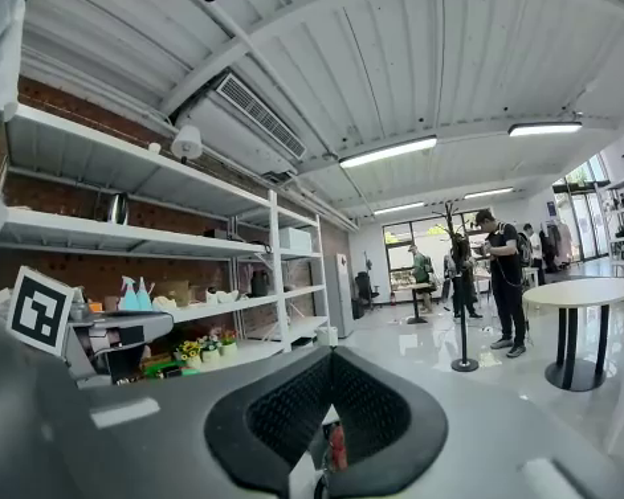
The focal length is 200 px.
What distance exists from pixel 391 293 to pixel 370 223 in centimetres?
209.2

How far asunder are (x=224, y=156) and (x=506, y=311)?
355.9cm

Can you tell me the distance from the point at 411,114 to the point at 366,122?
0.54m

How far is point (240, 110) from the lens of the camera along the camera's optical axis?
1.45 metres

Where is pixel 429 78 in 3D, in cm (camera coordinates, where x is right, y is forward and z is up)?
(107.0, 135.3, 165.2)

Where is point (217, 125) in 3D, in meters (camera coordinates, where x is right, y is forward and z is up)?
(-0.846, 1.535, 1.084)

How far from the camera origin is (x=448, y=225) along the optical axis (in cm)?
169.8

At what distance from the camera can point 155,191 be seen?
1238 millimetres

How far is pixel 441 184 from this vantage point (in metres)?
3.49

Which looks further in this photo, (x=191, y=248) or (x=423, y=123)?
(x=423, y=123)

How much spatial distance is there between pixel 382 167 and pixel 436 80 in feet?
5.87

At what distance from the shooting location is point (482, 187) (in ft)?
11.09

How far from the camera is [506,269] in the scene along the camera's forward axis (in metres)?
1.49

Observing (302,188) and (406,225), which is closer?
(302,188)

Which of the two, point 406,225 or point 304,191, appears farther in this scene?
point 406,225

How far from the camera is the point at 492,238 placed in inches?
63.51

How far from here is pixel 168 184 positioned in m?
1.18

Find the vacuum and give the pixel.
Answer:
[335,444]
